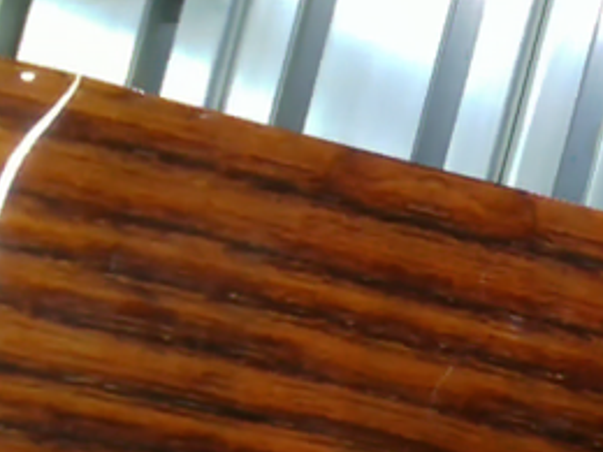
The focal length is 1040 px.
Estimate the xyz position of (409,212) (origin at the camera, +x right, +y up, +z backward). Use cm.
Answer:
(2.9, 0.4, -28.4)

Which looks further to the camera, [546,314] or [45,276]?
[45,276]

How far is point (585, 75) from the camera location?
0.279 m

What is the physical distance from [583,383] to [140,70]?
14.7 cm

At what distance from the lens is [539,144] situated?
28.0 cm

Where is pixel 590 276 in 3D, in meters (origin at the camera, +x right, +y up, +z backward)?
(0.077, -0.013, -0.274)

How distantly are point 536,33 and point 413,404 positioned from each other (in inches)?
4.20

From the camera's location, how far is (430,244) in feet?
0.926

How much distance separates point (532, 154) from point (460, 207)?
0.080ft

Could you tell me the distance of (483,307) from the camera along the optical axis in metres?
0.279

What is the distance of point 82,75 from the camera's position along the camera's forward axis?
0.303 m

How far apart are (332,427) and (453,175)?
76 mm

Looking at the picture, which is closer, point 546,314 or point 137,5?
point 546,314

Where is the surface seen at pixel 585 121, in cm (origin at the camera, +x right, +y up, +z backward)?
(7.7, 2.9, -27.9)

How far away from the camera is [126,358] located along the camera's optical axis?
29.5 cm

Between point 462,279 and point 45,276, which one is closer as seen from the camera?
point 462,279

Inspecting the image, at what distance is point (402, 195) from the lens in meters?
0.284

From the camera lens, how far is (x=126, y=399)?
0.965 feet

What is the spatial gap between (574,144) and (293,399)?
0.103 meters

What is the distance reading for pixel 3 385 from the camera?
0.986ft

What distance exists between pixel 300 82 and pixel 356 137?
21mm
